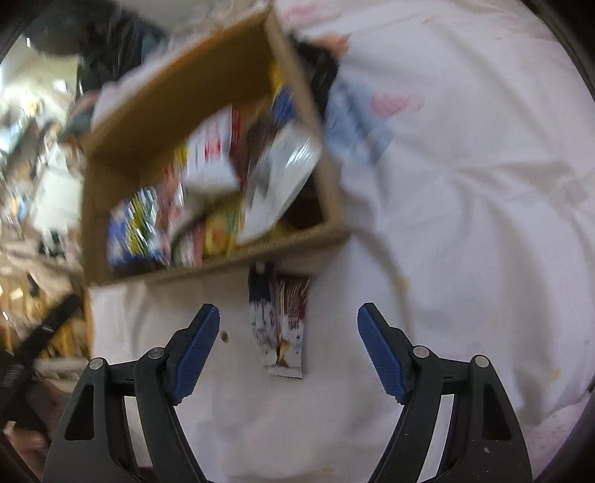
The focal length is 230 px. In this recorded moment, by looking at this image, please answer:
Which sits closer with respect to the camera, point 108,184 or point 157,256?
point 157,256

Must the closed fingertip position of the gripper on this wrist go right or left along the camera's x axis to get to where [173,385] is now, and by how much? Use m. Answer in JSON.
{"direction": "left", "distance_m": 0.039}

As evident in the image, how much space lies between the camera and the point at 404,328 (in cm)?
13.7

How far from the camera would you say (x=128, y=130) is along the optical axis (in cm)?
19.7

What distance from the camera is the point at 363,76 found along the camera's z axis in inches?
7.59

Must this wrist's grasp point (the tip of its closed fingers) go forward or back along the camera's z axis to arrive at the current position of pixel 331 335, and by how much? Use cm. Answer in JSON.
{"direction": "forward", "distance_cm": 3.0}

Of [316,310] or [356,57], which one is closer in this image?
[316,310]

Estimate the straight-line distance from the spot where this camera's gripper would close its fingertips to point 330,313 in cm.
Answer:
4.8

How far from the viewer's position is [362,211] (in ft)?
0.556

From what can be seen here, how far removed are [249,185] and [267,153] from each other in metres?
0.026

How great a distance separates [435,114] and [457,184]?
72 millimetres

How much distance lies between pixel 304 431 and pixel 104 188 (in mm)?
358

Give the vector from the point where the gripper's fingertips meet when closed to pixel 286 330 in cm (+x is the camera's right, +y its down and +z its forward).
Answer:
(-0.2, 3.0, 4.5)

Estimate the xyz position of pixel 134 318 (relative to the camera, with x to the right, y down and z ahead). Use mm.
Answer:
(-220, 103, 264)

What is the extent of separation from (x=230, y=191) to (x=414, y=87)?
20.4 cm

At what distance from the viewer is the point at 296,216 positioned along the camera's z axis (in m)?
0.166

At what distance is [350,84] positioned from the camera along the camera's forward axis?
20.0cm

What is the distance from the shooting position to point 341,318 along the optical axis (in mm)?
159

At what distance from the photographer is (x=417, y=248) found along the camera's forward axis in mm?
142

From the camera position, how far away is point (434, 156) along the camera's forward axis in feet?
0.484

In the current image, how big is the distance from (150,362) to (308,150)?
11.0 cm

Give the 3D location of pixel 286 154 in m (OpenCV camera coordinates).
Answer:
(-0.001, -0.048, 0.110)

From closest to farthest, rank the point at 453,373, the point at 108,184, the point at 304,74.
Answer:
the point at 453,373, the point at 304,74, the point at 108,184

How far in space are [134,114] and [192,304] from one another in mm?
222

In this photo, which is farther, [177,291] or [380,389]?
[177,291]

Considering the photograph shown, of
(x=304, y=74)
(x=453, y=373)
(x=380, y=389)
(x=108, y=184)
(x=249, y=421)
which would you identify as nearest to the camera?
(x=453, y=373)

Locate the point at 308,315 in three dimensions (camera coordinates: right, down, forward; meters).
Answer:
(0.015, 0.053, 0.170)
